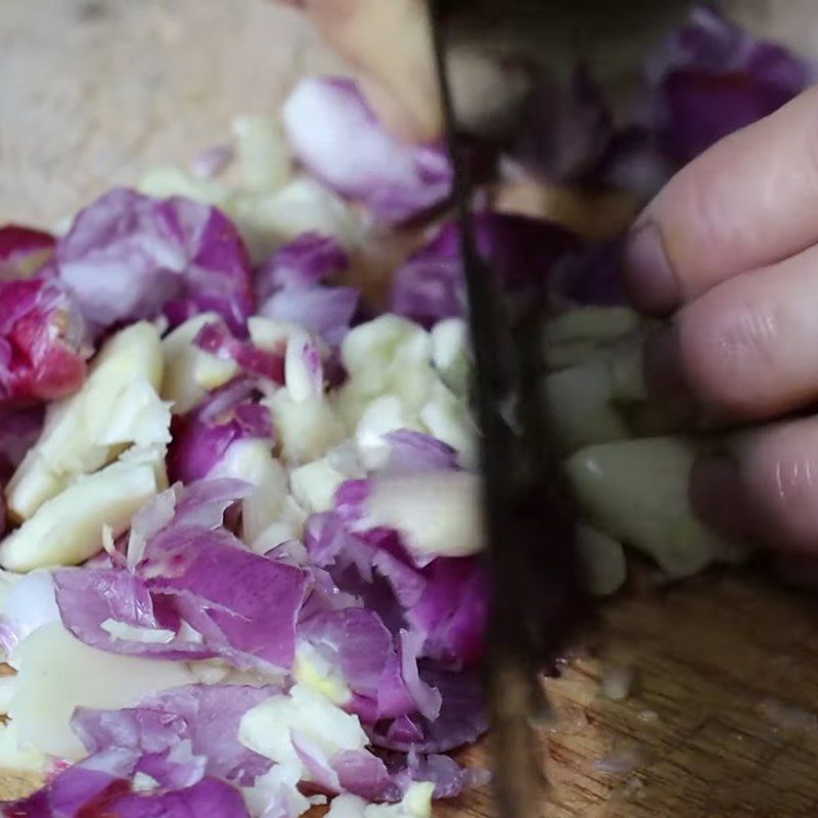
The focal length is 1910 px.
How far does the camera sit from the chopped garlic located at x=96, y=419?
10.1 inches
length the chopped garlic located at x=96, y=419 please
1.2 inches
